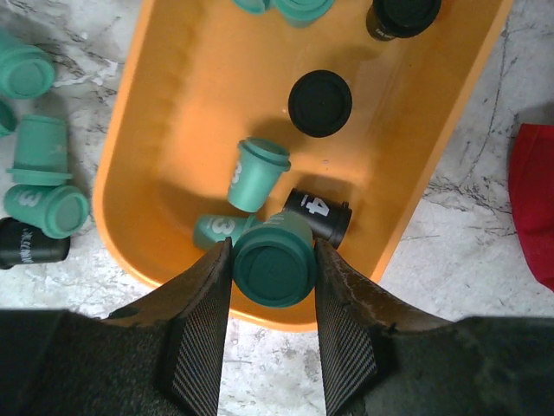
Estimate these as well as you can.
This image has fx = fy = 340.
The arm's lateral step to align the jaws with the red cloth near (531, 164) is 6.9 inches to the right.
Along where the gripper points, the separation between its tips and the red cloth near (531, 164) is 3.4 inches.
